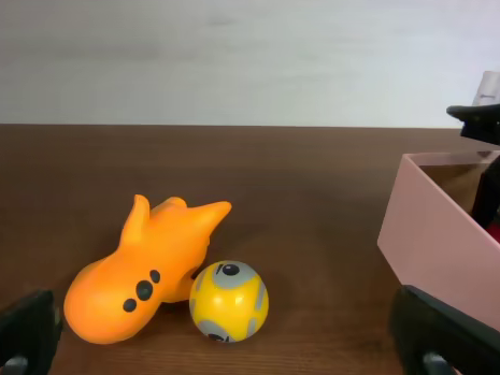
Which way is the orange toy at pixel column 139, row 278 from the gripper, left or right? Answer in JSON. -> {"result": "left"}
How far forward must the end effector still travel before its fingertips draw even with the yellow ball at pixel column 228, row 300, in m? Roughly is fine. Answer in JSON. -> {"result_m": 0.10}
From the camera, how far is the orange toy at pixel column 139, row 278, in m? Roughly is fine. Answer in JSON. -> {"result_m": 0.25}
